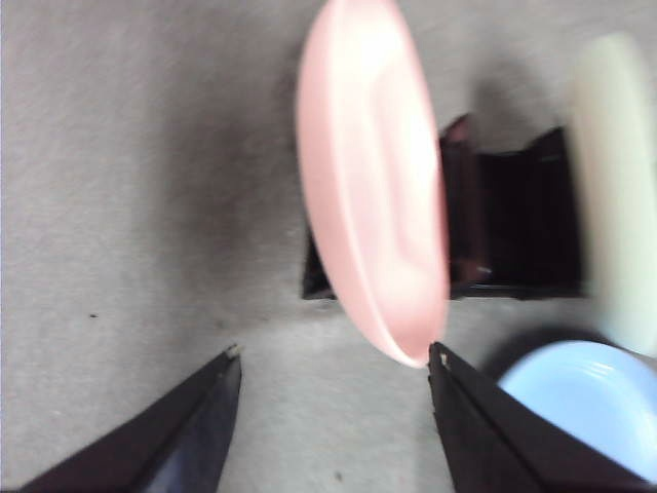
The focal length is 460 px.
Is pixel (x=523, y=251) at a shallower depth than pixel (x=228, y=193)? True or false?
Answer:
False
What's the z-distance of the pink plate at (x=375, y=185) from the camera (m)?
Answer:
0.291 meters
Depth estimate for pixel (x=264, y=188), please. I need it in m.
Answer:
0.325 meters
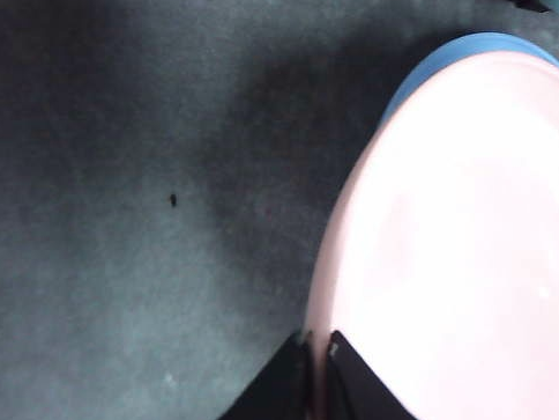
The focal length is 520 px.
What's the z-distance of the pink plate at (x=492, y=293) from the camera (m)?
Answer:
0.196 meters
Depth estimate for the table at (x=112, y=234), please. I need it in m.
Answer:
0.211 meters
